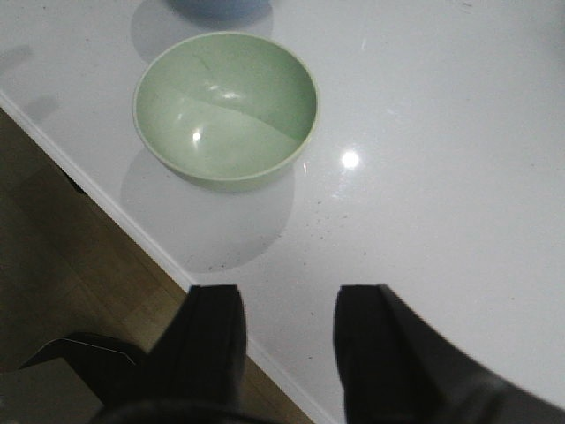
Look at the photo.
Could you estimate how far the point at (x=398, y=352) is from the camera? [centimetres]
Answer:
The camera is 8.6 centimetres from the point at (x=398, y=352).
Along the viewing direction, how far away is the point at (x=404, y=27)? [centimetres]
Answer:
I'd say 44.1 centimetres.
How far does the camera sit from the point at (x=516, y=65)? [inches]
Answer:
Approximately 16.7 inches.
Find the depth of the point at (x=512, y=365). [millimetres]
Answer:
Estimated at 301 millimetres.
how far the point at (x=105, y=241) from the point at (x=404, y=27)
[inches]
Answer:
approx 36.4 inches
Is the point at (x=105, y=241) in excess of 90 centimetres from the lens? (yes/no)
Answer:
Yes.
